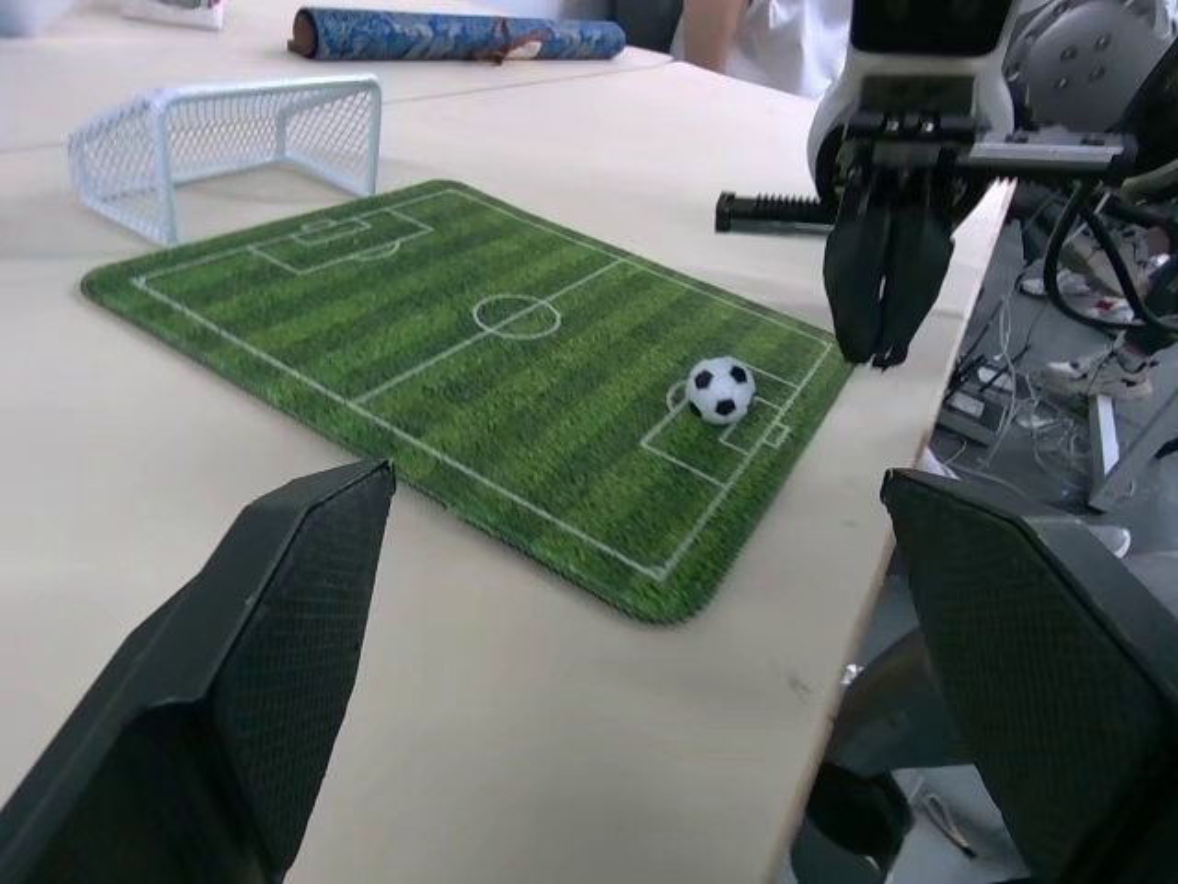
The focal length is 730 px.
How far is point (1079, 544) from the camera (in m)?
0.068
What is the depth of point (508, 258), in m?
0.317
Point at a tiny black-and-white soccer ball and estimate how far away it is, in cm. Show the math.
Position in the image: (720, 389)
Opposite edges: (685, 390), (755, 390)
Size in pixels = 755 - 685 = 70 px
Actual size ≈ 2.3 cm
Depth = focal length · actual size / size in pixels = 730 · 2.3 / 70 = 24.0 cm
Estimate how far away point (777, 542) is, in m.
0.199
